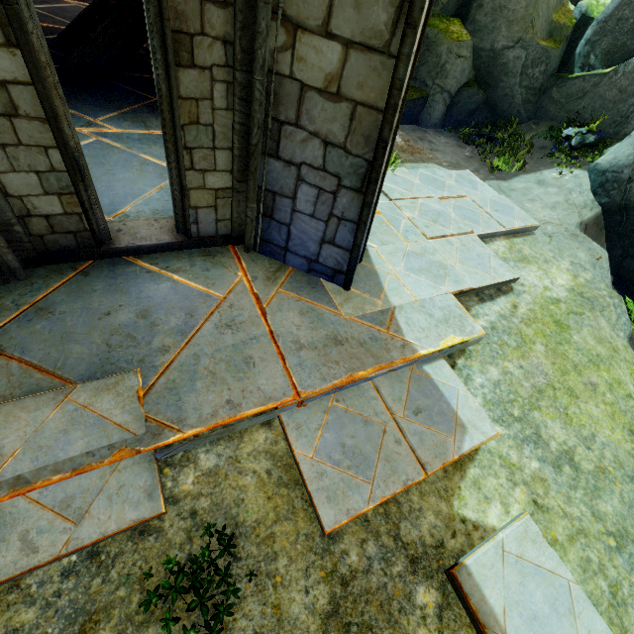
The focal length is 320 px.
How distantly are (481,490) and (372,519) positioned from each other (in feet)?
3.88

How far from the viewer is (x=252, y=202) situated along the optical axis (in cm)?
361

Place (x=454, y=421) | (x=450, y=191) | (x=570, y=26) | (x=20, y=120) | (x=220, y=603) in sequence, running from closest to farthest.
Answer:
1. (x=220, y=603)
2. (x=20, y=120)
3. (x=454, y=421)
4. (x=450, y=191)
5. (x=570, y=26)

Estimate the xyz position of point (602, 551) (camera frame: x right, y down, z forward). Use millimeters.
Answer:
(2689, 2204, 2982)

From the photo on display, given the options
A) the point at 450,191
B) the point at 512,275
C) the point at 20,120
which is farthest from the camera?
the point at 450,191

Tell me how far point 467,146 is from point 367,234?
293 inches

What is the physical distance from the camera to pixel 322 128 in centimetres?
290

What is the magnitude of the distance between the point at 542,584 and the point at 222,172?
4.79 m

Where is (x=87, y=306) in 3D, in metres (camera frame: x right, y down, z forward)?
(-2.29, -0.10, 3.16)

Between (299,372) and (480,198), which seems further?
(480,198)

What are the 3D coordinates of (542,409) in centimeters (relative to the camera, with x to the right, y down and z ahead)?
(276, 113, 388)

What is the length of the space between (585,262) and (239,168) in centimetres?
715

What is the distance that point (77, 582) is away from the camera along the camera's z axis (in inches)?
83.0

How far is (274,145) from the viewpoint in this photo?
3.15m

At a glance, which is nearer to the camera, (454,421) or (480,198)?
(454,421)

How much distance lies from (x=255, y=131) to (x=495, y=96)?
32.2 ft

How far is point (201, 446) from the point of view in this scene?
2795 millimetres

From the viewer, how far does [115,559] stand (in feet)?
7.29

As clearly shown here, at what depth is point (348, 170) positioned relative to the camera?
308 centimetres

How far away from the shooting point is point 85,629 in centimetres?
199

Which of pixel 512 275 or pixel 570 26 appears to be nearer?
pixel 512 275

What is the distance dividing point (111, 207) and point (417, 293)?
4233 mm

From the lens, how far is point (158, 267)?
367cm
